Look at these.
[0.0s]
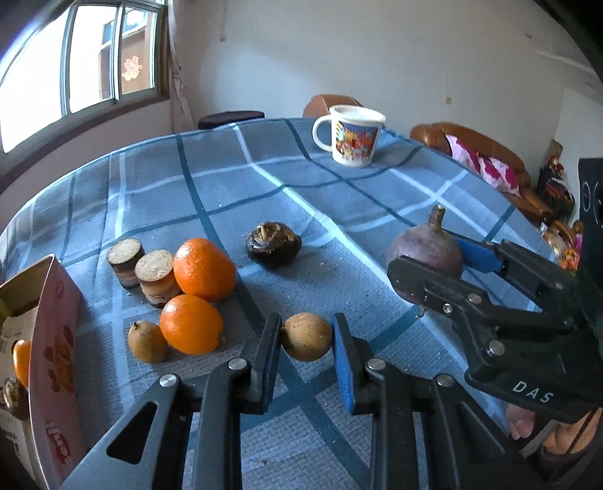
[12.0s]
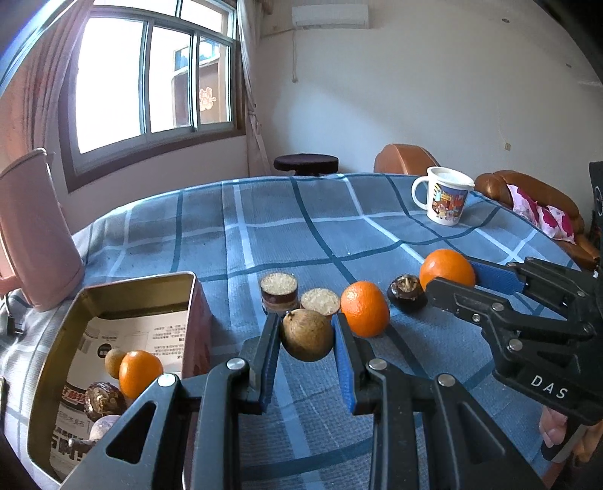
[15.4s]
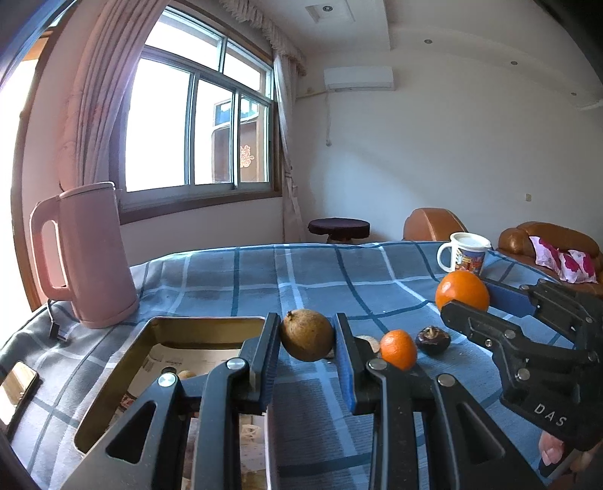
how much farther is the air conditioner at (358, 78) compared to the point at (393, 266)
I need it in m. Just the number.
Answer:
1.446
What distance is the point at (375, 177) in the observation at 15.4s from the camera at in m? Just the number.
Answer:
2.385
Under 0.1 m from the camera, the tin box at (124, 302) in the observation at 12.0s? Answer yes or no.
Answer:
no
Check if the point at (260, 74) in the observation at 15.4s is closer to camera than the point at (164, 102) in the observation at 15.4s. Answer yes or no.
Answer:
no
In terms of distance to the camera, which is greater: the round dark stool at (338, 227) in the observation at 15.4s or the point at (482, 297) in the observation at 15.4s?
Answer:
round dark stool at (338, 227) in the observation at 15.4s
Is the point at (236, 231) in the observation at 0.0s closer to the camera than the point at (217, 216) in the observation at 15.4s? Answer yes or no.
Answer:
yes
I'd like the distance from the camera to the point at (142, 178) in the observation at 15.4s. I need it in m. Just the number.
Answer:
1.021
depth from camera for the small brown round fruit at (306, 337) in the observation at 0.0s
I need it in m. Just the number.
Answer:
0.102
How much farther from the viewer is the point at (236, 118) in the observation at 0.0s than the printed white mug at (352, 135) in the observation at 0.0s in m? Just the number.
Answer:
1.309
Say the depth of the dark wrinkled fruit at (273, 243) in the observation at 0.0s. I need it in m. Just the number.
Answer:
0.176
